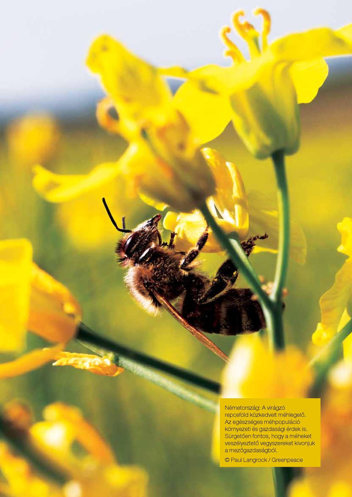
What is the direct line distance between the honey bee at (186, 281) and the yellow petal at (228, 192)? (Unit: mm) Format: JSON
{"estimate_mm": 13}
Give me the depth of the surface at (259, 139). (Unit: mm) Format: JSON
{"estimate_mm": 60}
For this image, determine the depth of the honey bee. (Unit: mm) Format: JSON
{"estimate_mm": 81}
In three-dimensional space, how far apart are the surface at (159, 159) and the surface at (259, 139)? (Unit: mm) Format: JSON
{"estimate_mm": 9}
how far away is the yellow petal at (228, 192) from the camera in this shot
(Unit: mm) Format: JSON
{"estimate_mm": 70}
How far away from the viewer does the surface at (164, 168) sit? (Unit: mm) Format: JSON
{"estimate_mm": 54}
